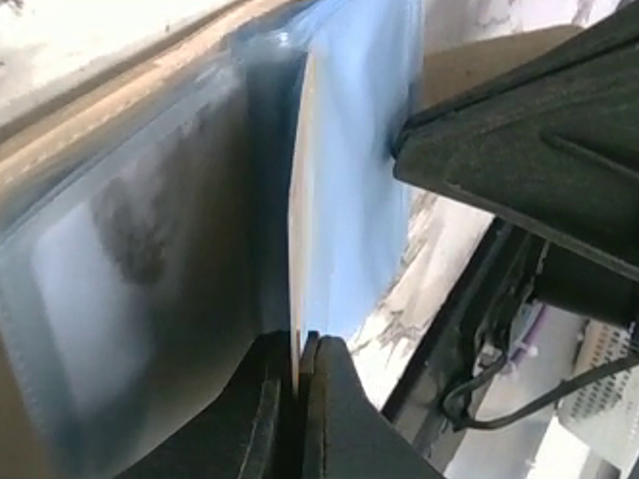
Query: What's the camera's distance to point (x=126, y=14) (cm)? Format: JSON
Result: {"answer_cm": 11.2}
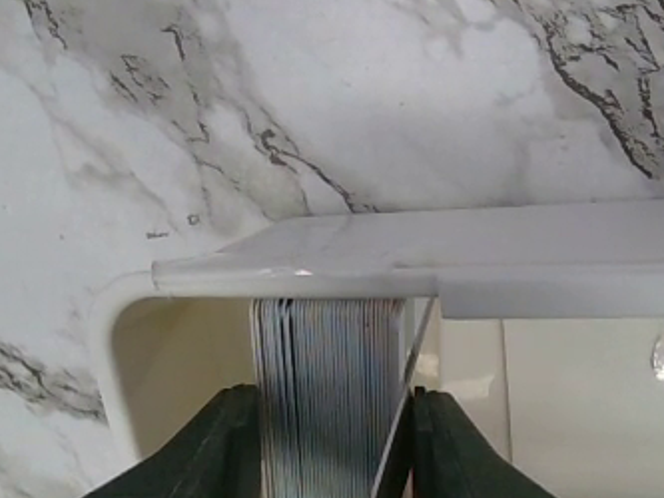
Query: What's the camera's distance to point (x=24, y=437) (cm)? Format: JSON
Result: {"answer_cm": 25.1}
